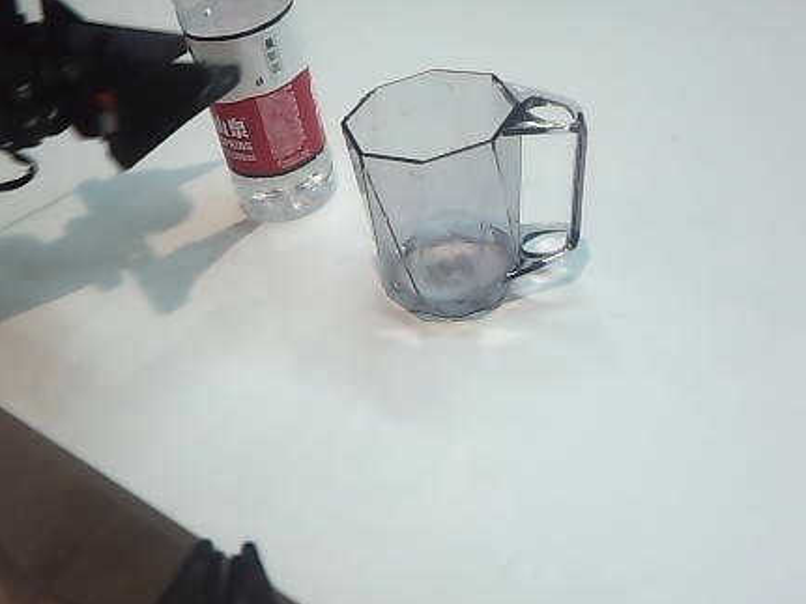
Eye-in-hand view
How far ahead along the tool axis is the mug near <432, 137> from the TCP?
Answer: Along the gripper's pointing direction, the mug near <432, 137> lies ahead of the fingertips by 330 millimetres.
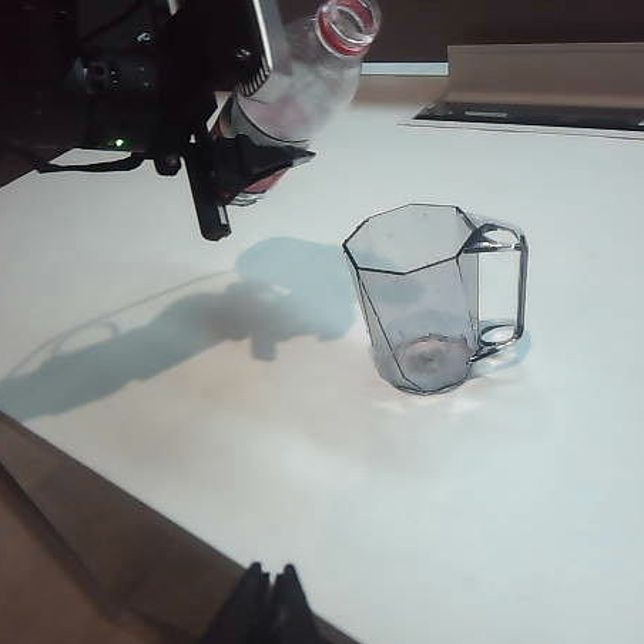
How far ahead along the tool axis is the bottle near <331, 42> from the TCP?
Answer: Along the gripper's pointing direction, the bottle near <331, 42> lies ahead of the fingertips by 330 millimetres.
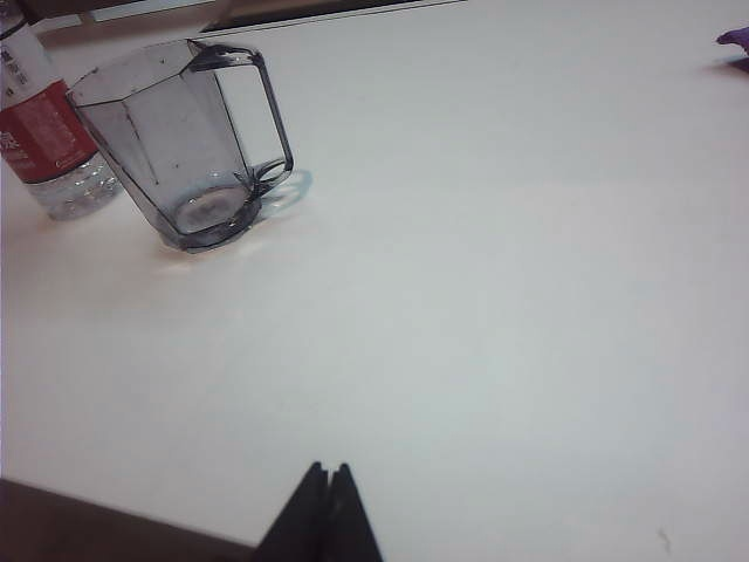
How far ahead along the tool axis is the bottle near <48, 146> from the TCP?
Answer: Along the gripper's pointing direction, the bottle near <48, 146> lies ahead of the fingertips by 294 millimetres.
